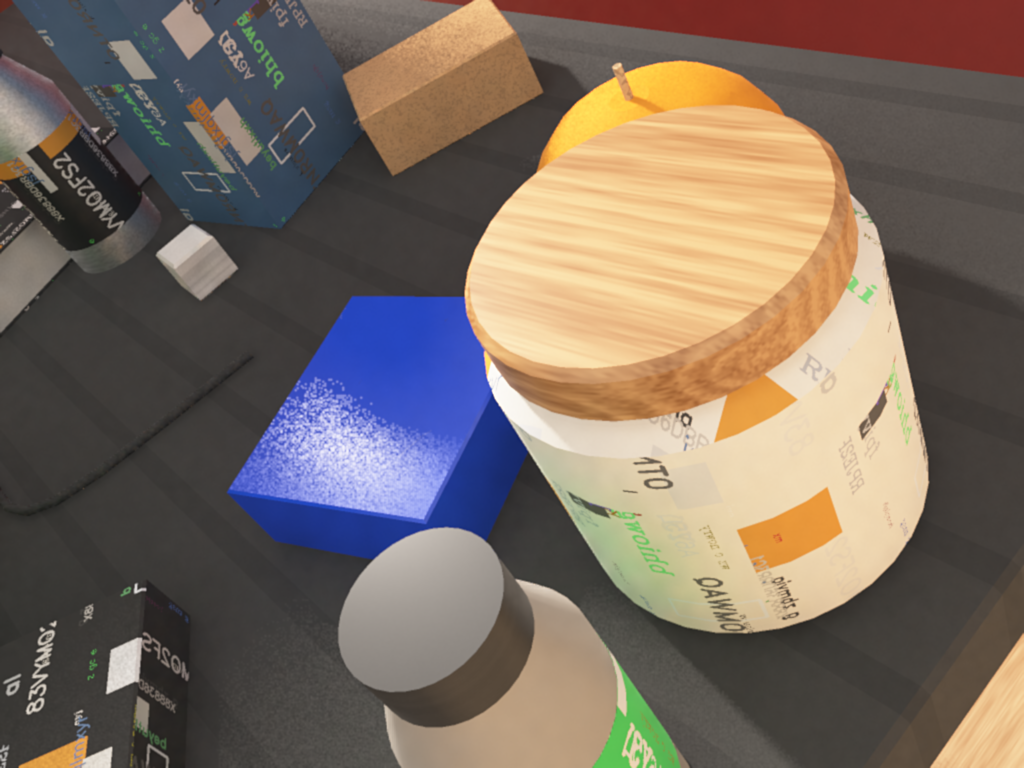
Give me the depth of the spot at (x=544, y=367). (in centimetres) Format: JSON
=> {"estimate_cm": 19.5}
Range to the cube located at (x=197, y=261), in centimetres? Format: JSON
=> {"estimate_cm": 44.2}
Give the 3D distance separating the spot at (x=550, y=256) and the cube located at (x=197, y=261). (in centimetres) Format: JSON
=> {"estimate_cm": 26.8}
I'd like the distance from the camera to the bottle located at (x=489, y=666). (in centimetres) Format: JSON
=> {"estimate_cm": 16.4}
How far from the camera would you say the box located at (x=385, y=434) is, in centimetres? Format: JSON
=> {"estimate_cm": 30.2}
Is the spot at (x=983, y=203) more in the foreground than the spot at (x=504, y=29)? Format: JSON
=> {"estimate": true}
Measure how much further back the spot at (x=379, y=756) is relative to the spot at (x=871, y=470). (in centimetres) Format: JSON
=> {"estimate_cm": 5.0}
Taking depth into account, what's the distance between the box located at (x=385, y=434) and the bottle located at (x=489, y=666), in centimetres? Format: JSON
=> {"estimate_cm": 14.5}
